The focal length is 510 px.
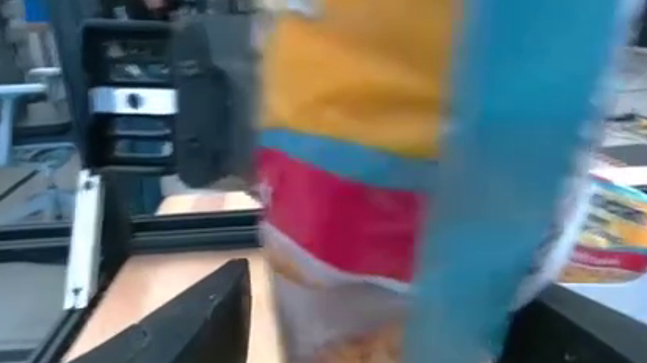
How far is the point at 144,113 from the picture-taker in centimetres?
20.1

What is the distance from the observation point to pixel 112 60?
201 mm

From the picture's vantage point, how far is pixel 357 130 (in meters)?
0.071

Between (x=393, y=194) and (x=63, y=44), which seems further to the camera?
(x=63, y=44)

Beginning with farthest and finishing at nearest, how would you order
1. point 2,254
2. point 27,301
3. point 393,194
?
point 2,254 → point 27,301 → point 393,194

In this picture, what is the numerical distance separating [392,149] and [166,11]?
0.154 metres

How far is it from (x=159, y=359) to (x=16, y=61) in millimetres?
2736

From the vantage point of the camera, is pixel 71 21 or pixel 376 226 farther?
pixel 71 21

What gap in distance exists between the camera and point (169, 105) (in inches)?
7.80

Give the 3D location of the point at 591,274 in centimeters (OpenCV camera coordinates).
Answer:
(21.7, 7.6, 41.4)

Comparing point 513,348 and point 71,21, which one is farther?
point 71,21

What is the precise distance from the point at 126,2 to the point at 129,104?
0.127 ft

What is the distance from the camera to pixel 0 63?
2.270 meters

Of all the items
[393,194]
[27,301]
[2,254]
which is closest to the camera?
[393,194]

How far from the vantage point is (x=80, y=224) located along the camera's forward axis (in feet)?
1.707

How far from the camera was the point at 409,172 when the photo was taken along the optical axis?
69mm

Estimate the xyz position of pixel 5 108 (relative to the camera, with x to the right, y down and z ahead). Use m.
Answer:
(-1.345, -0.307, 2.134)

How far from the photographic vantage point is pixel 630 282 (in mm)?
390

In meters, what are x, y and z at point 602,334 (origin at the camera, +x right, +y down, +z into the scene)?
(0.038, 0.021, 0.070)

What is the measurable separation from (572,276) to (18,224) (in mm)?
614

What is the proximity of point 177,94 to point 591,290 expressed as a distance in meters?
0.353

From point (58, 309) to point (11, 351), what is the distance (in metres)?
0.065

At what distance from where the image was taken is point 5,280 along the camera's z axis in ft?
1.741
